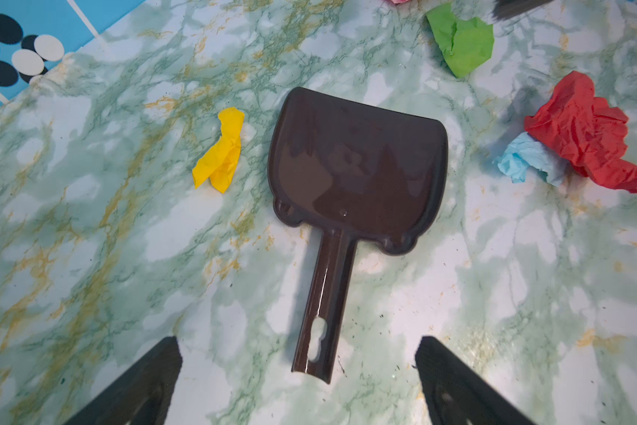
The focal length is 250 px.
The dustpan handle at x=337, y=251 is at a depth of 21.2cm.
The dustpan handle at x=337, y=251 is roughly 2.9cm across.
